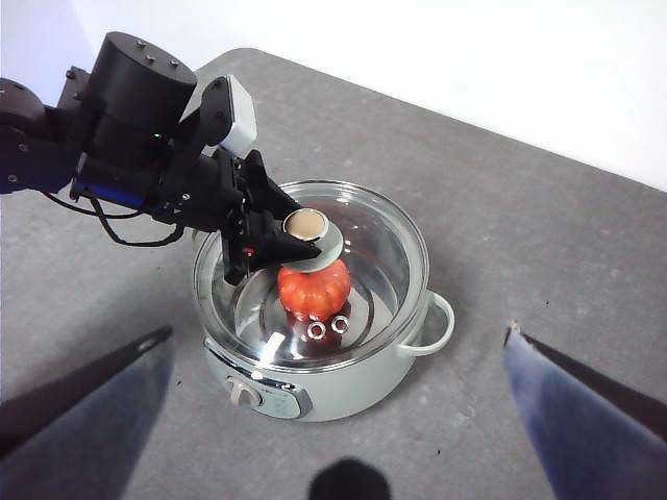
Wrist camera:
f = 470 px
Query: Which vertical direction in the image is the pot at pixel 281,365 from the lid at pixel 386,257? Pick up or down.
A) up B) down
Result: B
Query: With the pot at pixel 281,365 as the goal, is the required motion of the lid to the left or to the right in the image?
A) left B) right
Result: A
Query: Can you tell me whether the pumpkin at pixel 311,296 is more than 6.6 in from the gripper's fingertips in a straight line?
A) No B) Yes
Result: B
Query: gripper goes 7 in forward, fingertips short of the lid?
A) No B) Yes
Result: B
